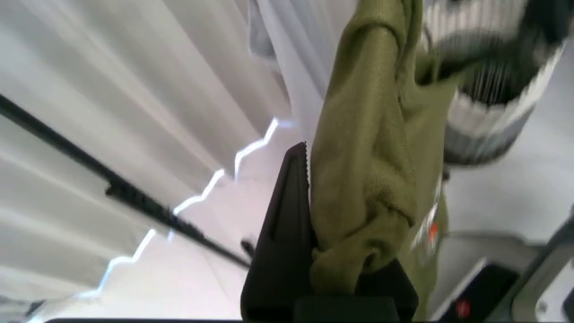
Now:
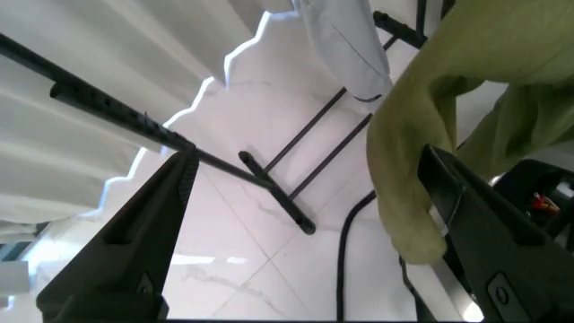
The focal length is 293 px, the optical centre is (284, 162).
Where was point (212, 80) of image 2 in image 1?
[222, 174]
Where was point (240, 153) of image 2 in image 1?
[242, 243]
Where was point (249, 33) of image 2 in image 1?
[258, 135]
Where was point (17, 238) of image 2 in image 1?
[11, 316]
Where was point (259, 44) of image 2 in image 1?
[267, 146]
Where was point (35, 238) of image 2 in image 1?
[25, 318]
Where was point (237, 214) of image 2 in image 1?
[233, 304]
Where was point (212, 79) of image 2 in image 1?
[222, 173]
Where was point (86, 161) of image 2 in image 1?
[98, 240]
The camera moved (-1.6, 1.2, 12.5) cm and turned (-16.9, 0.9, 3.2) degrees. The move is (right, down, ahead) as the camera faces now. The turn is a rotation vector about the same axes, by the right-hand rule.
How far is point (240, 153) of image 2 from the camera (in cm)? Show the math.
Same point in image 1: (242, 243)
Lens distortion: small
With the camera's turn undone = (242, 243) rotated by (16.9, -0.9, -3.2) degrees = (241, 157)
Disparity in y = 157 − 153 = 4 px, too small to triangulate
Depth by eye ≈ 112.0 cm
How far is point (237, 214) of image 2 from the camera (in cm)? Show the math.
Same point in image 1: (233, 304)
Lens distortion: small
With the camera's turn undone = (233, 304) rotated by (16.9, -0.9, -3.2) degrees = (238, 211)
Disparity in y = 211 − 214 = -3 px, too small to triangulate
Depth by eye ≈ 109.0 cm
